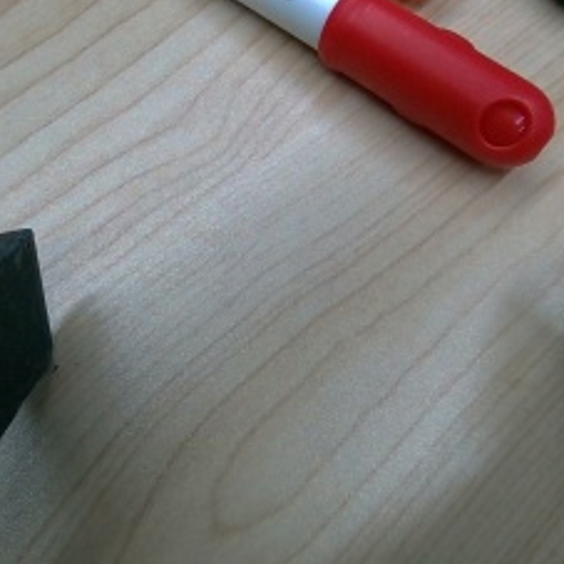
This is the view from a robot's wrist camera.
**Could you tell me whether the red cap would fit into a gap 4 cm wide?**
yes

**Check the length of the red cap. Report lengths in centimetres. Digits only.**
4.6

